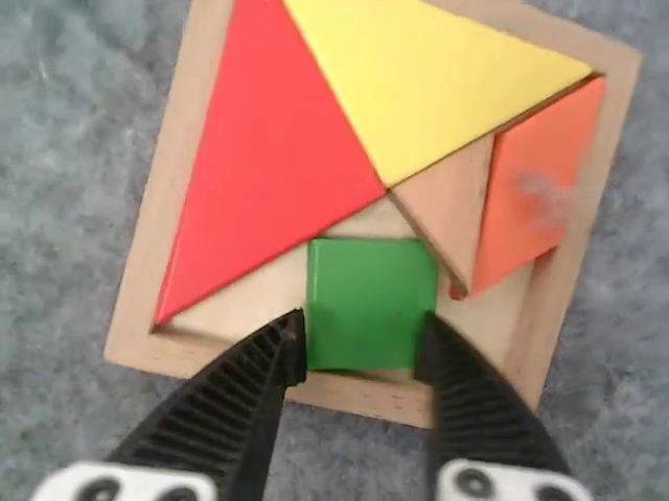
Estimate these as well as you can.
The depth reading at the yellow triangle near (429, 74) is 12.9 cm.
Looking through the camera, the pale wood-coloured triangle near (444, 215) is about 13.1 cm away.
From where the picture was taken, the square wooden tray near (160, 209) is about 12.5 cm away.
